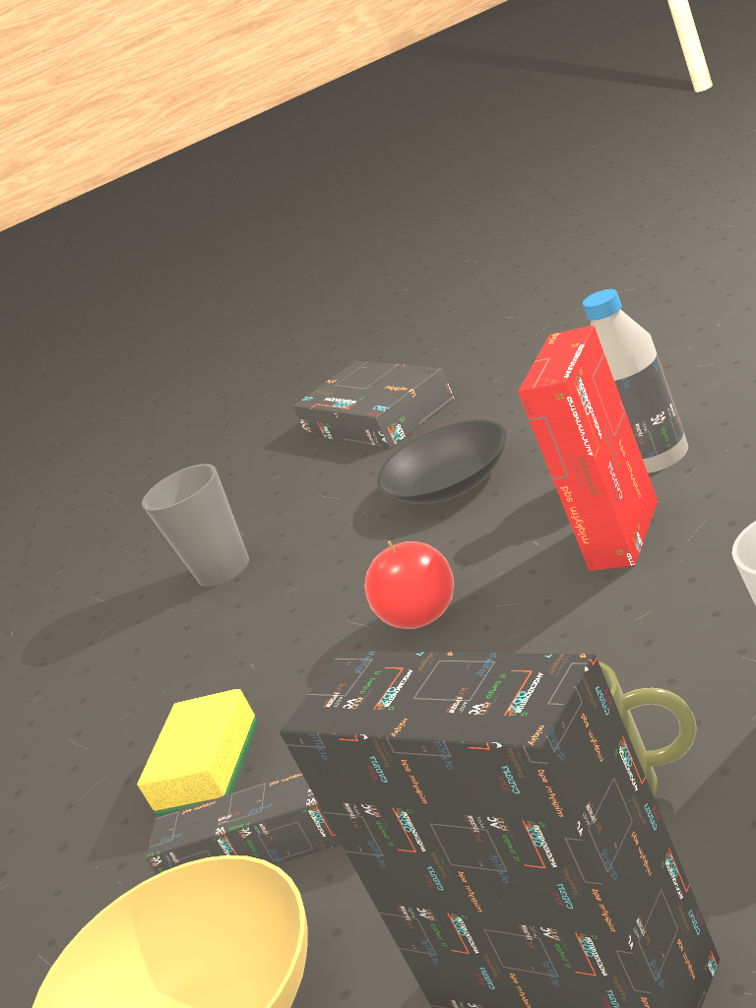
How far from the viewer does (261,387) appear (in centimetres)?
179.0

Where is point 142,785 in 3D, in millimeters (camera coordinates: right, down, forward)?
(-178, 212, 1034)

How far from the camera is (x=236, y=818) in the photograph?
3.085 ft

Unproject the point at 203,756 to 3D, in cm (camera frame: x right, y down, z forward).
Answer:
(-13.1, 18.9, 103.0)

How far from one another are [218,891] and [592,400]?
45.6 cm

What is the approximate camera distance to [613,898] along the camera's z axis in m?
0.64

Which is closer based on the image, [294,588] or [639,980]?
[639,980]

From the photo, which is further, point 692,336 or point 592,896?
point 692,336

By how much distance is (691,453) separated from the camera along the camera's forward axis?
3.936ft

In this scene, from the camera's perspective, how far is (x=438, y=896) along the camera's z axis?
0.71 m

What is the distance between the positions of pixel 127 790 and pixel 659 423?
0.54 m

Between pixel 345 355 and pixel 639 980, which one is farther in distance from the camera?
pixel 345 355

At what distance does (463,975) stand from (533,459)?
0.65 m

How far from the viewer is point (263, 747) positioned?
1075 mm

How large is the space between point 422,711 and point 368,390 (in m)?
0.89

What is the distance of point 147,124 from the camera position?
3.60m

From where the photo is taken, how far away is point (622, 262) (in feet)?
5.43
